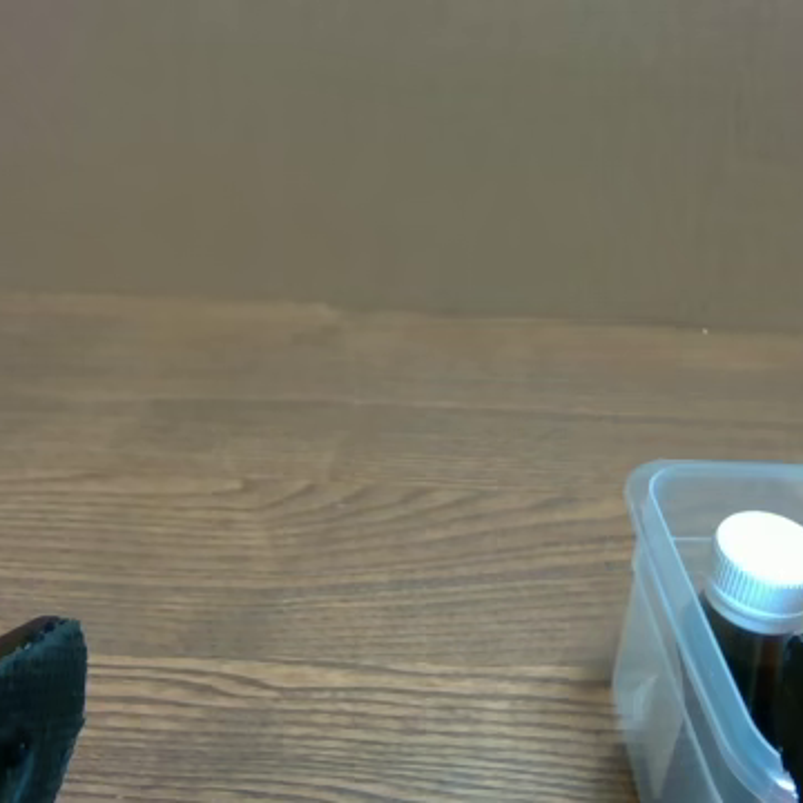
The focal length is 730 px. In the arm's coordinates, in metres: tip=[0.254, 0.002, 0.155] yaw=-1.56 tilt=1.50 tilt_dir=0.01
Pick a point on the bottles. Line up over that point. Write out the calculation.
Bottles: pixel (761, 585)
Spot straight below the gripper: below the picture
Error right in the picture ≈ 0.093 m
Error up in the picture ≈ 0.077 m
Picture right, in the arm's axes = (cos(yaw), sin(yaw)) = (cos(-1.56), sin(-1.56)) = (0.011, -1.000)
Picture up, in the arm's axes = (-sin(yaw), cos(yaw)) = (1.000, 0.011)
Move = error right × picture right + error up × picture up = 0.093 × (0.011, -1.000) + 0.077 × (1.000, 0.011) = (0.078, -0.092) m
Goal = tip + move = (0.254, 0.002) + (0.078, -0.092) = (0.332, -0.090) m
Length of the move = √(0.078² + (-0.092)²) = 0.121 m
Already lined up (within 0.02 m)? 0.121 ≥ 0.02, so no
